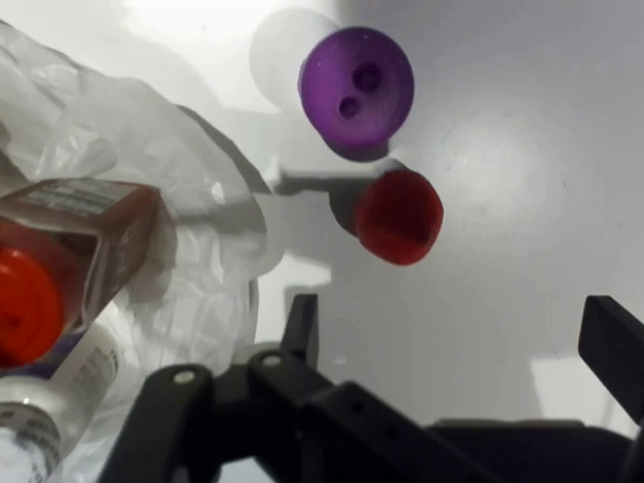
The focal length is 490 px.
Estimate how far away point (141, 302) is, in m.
0.246
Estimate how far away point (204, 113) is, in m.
0.240
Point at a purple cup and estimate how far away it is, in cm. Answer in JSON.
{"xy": [355, 88], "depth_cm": 18.8}
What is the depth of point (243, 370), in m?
0.114
